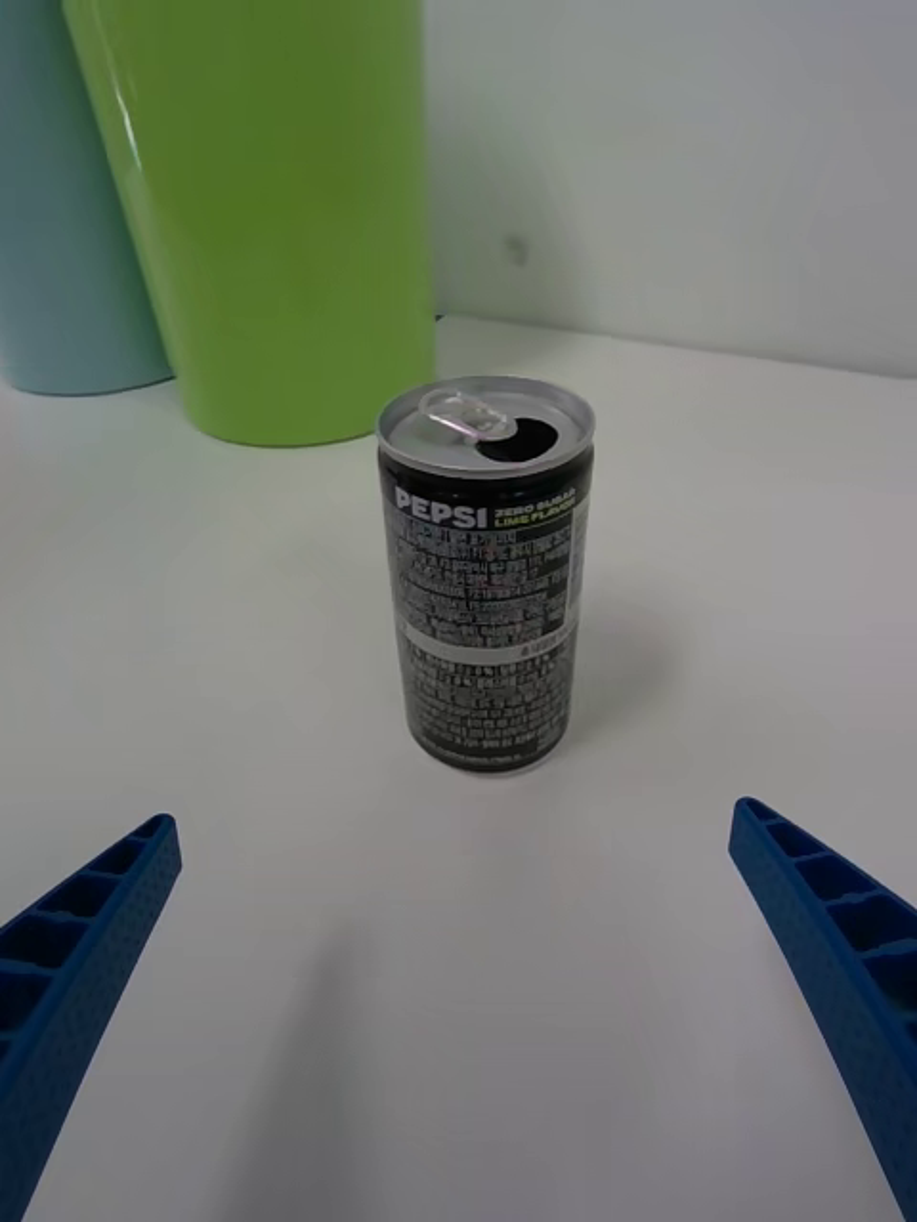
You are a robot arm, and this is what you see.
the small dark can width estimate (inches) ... 1.9
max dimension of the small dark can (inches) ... 4.3
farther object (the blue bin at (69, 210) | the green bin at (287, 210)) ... blue bin
